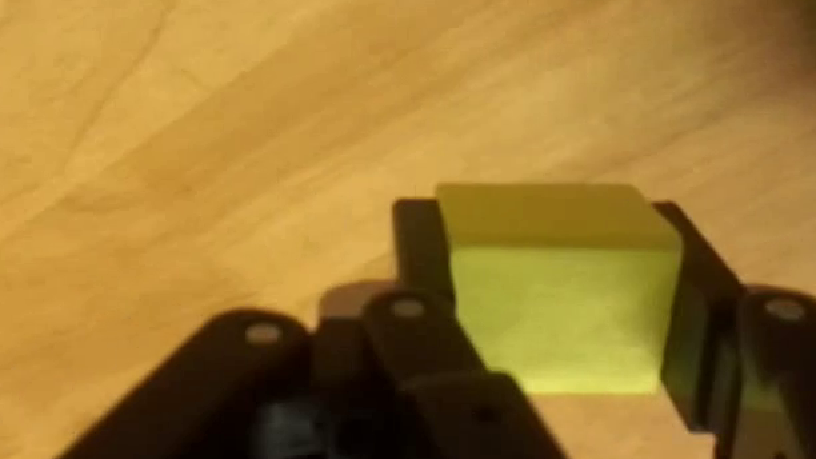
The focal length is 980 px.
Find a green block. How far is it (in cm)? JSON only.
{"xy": [562, 250], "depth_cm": 14.5}
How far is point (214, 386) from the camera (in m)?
0.108
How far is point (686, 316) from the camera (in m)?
0.145
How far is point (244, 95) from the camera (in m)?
0.286
